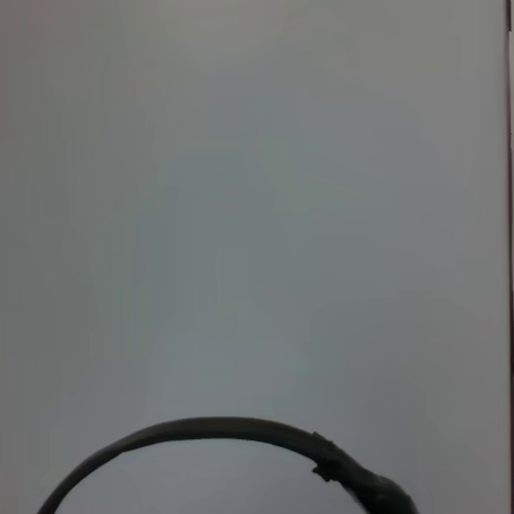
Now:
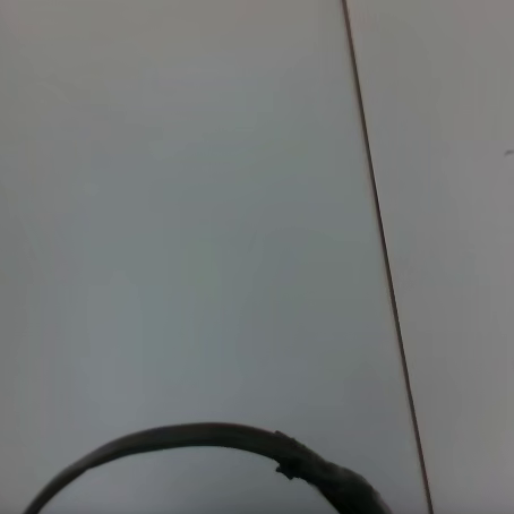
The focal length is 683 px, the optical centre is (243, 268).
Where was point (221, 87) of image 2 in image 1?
[367, 184]
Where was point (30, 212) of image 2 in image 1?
[149, 267]
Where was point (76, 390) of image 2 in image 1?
[155, 452]
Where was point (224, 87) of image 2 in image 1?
[370, 184]
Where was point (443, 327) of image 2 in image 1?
out of view
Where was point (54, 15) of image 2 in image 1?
[216, 89]
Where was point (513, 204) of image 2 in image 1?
out of view
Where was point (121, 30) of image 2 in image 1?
[278, 113]
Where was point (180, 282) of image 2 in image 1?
[285, 366]
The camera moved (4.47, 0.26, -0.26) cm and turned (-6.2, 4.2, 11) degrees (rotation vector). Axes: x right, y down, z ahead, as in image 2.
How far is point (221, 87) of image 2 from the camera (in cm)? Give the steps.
In image 1: (367, 184)
Lens distortion: small
Without the rotation = (367, 184) rotated by (6.2, -4.2, -11) degrees = (293, 92)
Disparity in x = 293 - 221 = 72 px
Pixels from centre = 293 - 243 = 50 px
Depth = (focal length * move right - pixels from centre * move ahead) / disparity = (683 * 4.47 - 50 * (-0.26)) / 72 = (3053.01 - (-13)) / 72 = 3066.01 / 72 = 42.6 cm
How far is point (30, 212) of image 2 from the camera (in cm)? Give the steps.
In image 1: (149, 267)
Lens distortion: small
Without the rotation = (149, 267) rotated by (6.2, -4.2, -11) degrees = (91, 216)
Disparity in x = 91 - 30 = 61 px
Pixels from centre = 91 - 243 = -152 px
Depth = (focal length * move right - pixels from centre * move ahead) / disparity = (683 * 4.47 - (-152) * (-0.26)) / 61 = (3053.01 - 39.52) / 61 = 3013.49 / 61 = 49.4 cm
